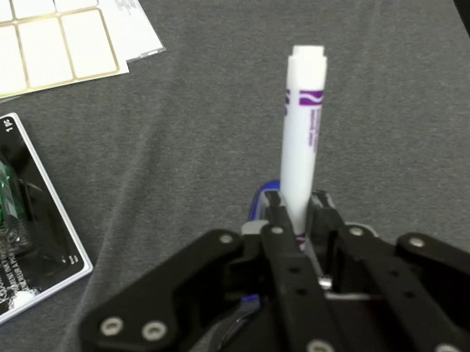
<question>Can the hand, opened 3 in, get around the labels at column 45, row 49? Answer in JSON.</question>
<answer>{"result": true}</answer>
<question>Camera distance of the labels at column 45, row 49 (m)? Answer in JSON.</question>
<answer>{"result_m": 0.431}</answer>
